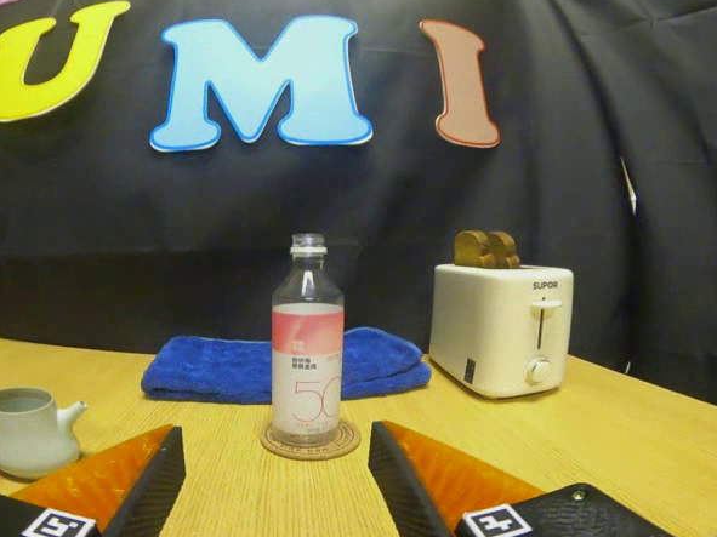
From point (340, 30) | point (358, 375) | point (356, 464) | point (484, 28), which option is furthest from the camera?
point (484, 28)

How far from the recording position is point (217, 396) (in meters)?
0.376

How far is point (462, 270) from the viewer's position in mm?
477

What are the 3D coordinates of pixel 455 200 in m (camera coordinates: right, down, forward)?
(0.173, -0.131, 0.649)

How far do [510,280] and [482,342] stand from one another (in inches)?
3.31

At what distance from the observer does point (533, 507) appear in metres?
0.074

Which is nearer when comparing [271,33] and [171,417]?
[171,417]

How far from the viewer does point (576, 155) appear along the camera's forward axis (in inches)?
29.04

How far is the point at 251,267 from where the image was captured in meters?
0.557

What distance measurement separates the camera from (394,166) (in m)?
0.614

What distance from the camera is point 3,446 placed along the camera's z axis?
0.478 ft

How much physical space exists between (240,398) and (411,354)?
0.692ft

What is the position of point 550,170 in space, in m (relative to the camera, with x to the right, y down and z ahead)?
(0.415, -0.225, 0.715)

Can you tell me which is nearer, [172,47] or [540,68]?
[172,47]

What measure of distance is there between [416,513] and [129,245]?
1.852 ft

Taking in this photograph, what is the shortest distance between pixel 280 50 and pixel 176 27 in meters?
0.202

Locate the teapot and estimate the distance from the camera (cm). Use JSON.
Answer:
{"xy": [18, 432], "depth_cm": 15.5}

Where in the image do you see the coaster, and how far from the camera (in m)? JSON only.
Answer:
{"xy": [311, 441], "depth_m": 0.291}

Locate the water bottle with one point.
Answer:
[306,347]

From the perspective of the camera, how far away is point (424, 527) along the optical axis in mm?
82
